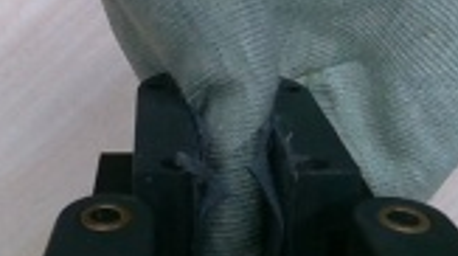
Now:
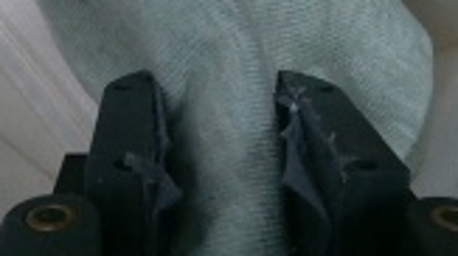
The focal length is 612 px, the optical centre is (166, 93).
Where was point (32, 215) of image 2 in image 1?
on the gripper
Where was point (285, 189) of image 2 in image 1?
on the gripper
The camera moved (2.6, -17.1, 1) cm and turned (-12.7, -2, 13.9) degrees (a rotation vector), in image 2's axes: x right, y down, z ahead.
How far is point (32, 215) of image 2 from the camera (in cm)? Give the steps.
Same point in image 1: it moves with the camera, so can't triangulate
Depth by eye ≈ 7.3 cm
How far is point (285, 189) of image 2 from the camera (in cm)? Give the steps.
Same point in image 1: it moves with the camera, so can't triangulate
Depth by eye ≈ 9.2 cm
